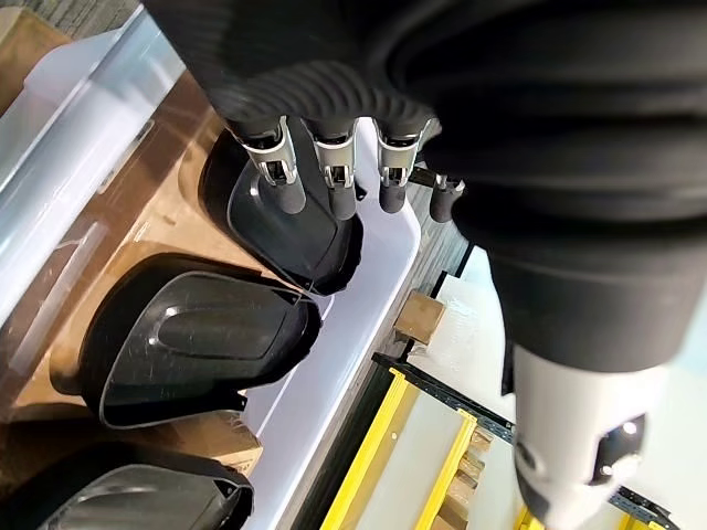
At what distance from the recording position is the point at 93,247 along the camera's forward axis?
24.7cm

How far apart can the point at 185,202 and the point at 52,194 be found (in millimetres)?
124

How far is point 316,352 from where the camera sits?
0.499 m

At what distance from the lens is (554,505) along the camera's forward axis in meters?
0.078

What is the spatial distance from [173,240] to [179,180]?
4.7cm

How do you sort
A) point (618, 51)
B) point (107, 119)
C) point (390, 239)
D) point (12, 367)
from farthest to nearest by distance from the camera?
point (390, 239)
point (12, 367)
point (107, 119)
point (618, 51)

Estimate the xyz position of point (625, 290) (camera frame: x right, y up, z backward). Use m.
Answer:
(0.038, -0.001, -0.050)

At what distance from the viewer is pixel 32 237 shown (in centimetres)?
14.7

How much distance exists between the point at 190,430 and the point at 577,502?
367mm

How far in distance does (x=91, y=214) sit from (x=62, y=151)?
0.383 feet

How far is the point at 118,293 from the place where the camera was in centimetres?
24.3

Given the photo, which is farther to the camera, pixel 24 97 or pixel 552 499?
pixel 24 97

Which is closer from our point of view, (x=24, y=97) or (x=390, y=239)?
(x=24, y=97)

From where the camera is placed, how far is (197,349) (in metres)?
0.318

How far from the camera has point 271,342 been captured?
1.326 ft

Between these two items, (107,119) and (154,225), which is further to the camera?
(154,225)

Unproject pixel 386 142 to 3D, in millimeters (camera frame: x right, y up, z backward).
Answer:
(10, 58, -141)

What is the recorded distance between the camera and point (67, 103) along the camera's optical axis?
0.505 ft

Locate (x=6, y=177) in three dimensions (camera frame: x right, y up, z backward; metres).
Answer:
(-0.151, 0.046, -0.146)

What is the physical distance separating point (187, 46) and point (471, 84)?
6.1 centimetres

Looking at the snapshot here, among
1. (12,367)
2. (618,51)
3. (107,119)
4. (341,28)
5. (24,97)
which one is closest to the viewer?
(618,51)

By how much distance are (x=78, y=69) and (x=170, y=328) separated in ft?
0.748

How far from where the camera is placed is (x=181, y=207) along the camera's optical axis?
0.270 m
